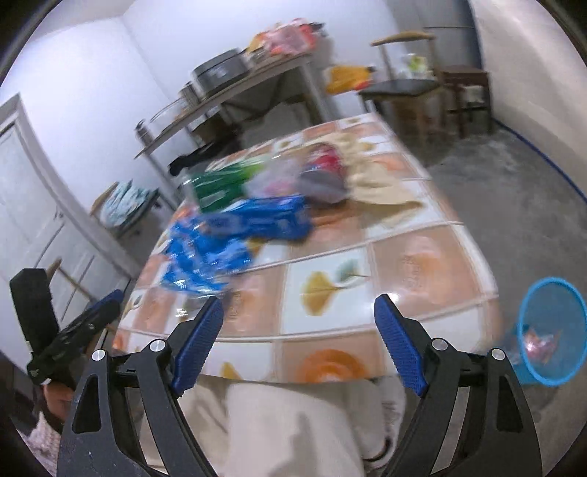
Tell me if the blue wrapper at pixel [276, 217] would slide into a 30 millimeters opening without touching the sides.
no
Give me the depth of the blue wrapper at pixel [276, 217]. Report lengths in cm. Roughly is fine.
Looking through the camera, the blue wrapper at pixel [276, 217] is about 29 centimeters away.
